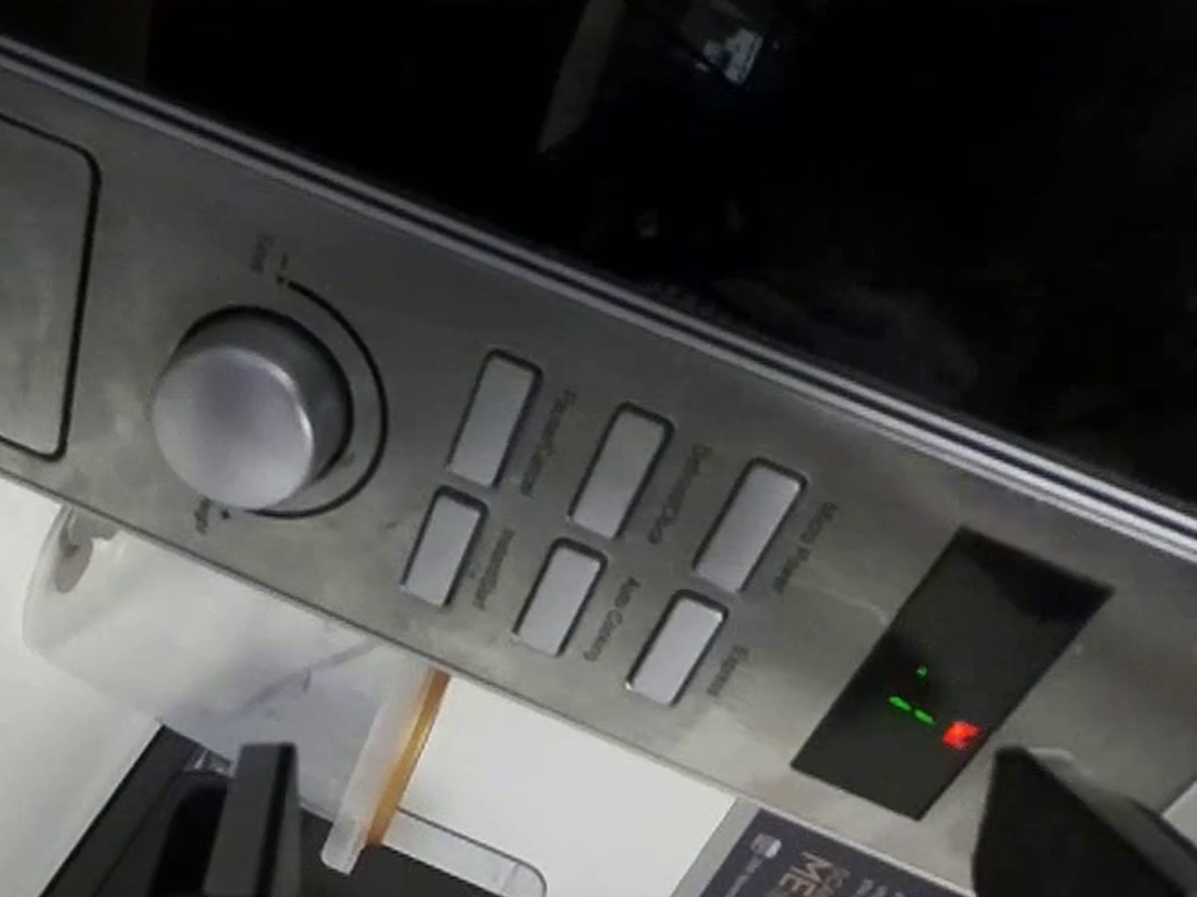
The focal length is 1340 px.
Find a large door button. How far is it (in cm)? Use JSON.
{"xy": [15, 282], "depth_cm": 22.8}
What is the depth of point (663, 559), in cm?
21.7
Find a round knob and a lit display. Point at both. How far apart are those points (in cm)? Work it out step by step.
Round knob: pixel (253, 410), depth ≈ 21.4 cm
Lit display: pixel (954, 672), depth ≈ 21.1 cm
Offset in the image plane ≈ 11.8 cm
Depth offset = 21.4 - 21.1 = 0.3 cm
Straight-line distance = √(offset in the image plane² + depth offset²) = √(11.8² + 0.3²) = 11.8 cm
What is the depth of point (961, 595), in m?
0.204
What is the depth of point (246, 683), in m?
0.443
